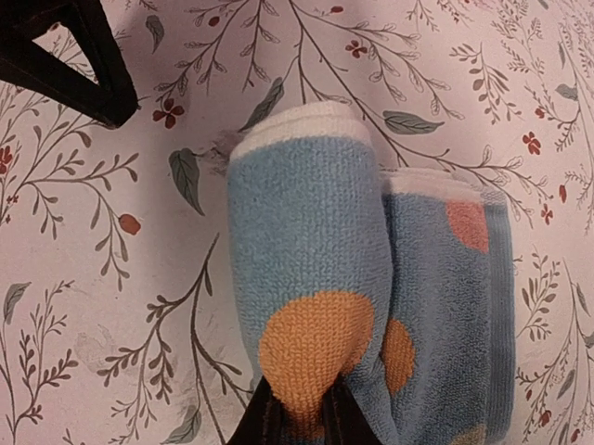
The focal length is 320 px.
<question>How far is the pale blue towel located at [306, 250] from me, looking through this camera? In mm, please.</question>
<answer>About 77 millimetres.</answer>
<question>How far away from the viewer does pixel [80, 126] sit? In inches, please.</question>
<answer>About 5.0 inches from the camera.</answer>
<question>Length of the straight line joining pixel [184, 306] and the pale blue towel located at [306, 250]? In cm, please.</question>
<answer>About 7.1 centimetres, straight-line.</answer>
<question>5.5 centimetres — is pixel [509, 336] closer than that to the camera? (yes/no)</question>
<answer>no</answer>
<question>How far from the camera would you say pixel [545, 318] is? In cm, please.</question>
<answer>Pixel [545, 318] sits about 13.8 centimetres away.</answer>
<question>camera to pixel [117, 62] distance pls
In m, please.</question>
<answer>Maybe 0.100 metres.</answer>
